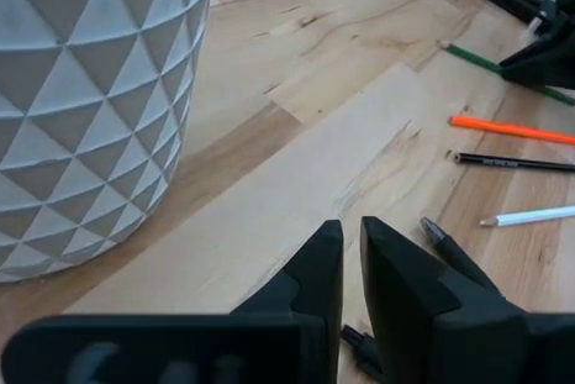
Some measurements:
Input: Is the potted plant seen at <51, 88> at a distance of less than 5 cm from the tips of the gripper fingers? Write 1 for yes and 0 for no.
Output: 0
